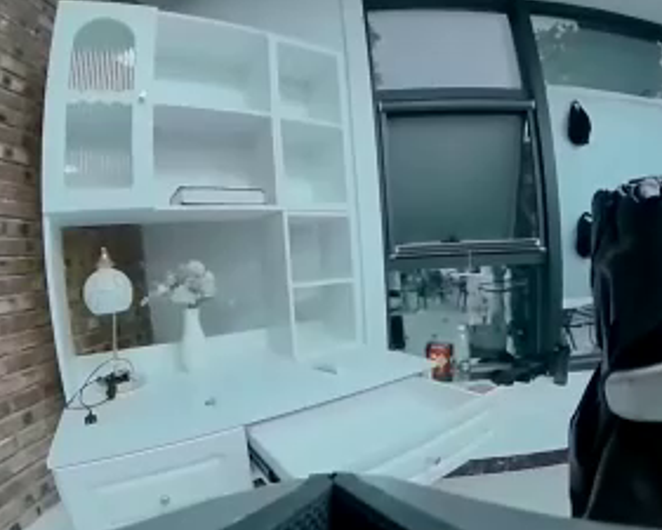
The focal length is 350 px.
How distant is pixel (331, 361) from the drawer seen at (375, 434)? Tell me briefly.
About 0.330 m, straight-line.
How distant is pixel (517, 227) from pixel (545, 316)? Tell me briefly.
About 0.505 m, straight-line.
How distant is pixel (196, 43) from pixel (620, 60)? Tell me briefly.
About 2.379 m, straight-line.
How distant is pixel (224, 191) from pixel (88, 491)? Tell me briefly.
About 0.843 m, straight-line.
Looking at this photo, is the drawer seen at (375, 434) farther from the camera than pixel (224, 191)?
no
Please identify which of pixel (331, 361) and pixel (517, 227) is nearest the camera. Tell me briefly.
Pixel (331, 361), by the look of it.
